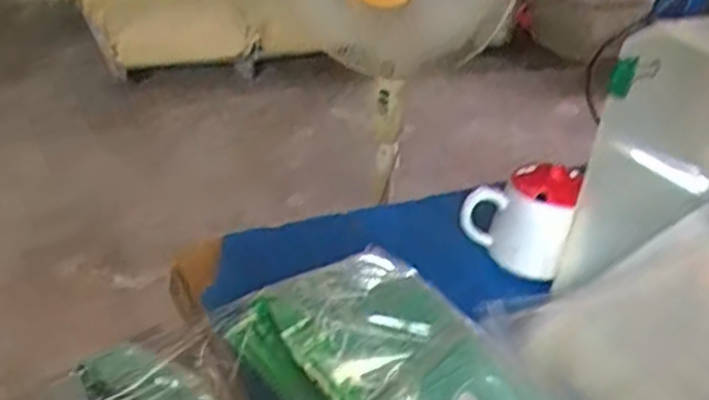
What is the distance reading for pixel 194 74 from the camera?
7.345 ft

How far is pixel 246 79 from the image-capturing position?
88.68 inches

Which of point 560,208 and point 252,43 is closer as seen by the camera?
point 560,208

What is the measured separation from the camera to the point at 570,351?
638mm

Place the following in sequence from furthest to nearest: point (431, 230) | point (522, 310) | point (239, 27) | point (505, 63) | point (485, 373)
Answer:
point (505, 63), point (239, 27), point (431, 230), point (522, 310), point (485, 373)

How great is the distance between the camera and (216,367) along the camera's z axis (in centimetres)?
59.3

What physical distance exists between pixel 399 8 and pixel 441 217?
50.5cm

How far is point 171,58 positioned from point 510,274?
1730 millimetres

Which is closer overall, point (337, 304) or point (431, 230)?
point (337, 304)

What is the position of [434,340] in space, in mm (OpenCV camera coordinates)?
(59, 104, 535)

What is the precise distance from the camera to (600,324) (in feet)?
2.231

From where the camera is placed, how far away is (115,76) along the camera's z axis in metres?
2.145

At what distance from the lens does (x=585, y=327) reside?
667 millimetres

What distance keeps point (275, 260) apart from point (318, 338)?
0.238 meters

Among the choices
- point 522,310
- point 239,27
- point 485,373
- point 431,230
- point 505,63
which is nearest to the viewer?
point 485,373

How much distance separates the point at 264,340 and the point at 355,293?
0.082m

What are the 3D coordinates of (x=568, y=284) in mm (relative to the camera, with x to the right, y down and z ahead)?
(200, 79, 680)

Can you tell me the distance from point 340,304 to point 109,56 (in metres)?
1.816

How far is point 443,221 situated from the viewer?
0.783 metres

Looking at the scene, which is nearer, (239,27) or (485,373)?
(485,373)

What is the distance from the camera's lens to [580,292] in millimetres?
688

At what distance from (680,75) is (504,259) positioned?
30.1 cm

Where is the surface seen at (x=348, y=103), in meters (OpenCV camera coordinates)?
(-0.016, -0.279, 2.108)
